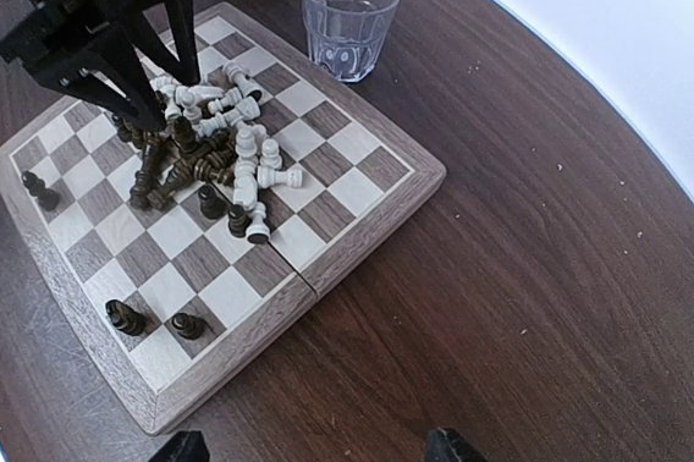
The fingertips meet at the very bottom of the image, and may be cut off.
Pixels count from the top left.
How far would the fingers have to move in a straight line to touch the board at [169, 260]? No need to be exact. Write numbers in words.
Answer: two hundred four millimetres
